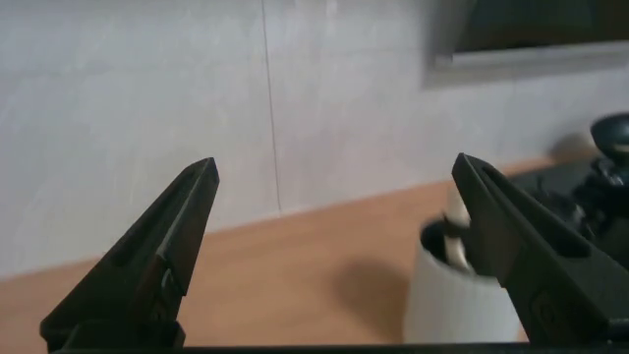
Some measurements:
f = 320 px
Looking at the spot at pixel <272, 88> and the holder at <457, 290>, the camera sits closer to the holder at <457, 290>.
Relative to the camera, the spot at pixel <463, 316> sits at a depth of 405 mm.
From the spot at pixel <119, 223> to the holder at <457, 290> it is 713 mm.
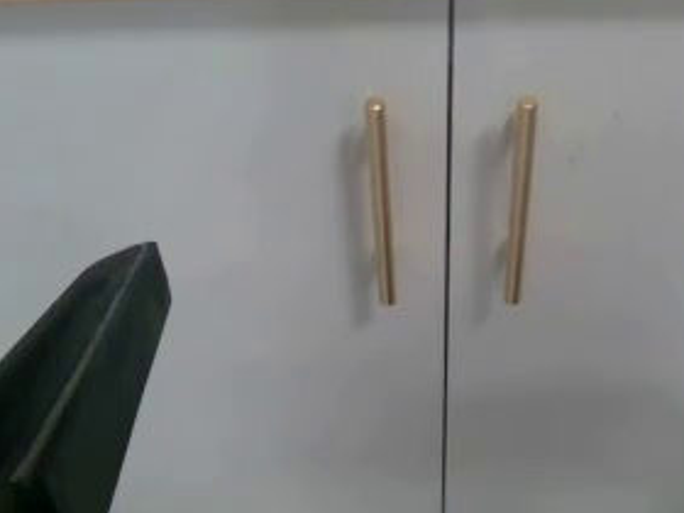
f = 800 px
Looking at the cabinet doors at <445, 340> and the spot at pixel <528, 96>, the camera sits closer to the spot at pixel <528, 96>.
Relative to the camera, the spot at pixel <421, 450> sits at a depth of 674 mm.
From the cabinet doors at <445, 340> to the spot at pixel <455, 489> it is 211 mm.
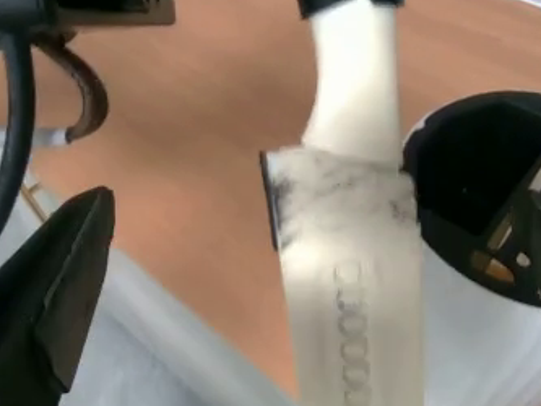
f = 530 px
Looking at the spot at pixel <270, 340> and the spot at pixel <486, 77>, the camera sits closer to the spot at pixel <270, 340>.
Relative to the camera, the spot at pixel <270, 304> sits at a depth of 454 mm.
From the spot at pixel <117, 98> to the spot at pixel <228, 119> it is 149 mm.
